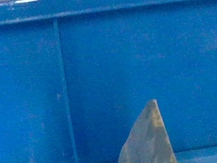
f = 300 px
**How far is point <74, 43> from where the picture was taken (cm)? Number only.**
21.9

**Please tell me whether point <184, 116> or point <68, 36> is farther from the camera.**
point <184, 116>

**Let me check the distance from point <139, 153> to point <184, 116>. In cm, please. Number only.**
13.9

